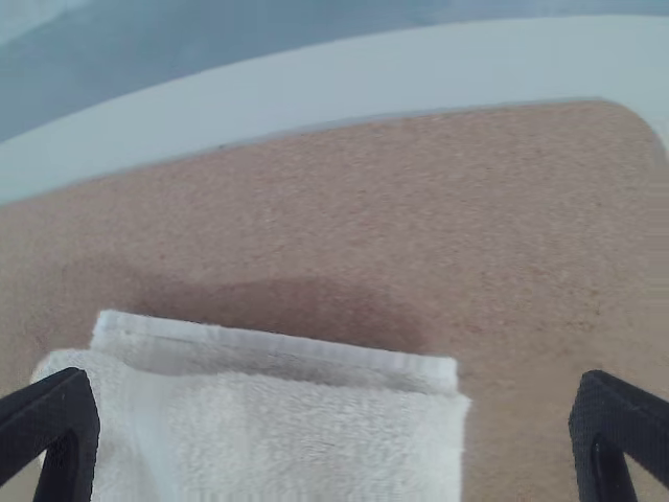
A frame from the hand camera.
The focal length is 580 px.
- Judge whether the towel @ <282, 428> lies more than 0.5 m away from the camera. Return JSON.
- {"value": false}
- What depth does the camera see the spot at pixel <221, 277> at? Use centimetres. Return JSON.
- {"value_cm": 30.1}
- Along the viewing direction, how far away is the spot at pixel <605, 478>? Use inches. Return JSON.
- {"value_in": 3.3}
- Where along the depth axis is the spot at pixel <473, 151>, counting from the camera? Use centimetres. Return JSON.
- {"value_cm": 28.6}
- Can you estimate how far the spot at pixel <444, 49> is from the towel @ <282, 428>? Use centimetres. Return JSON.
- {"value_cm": 21.5}
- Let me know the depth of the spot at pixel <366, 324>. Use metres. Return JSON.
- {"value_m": 0.284}
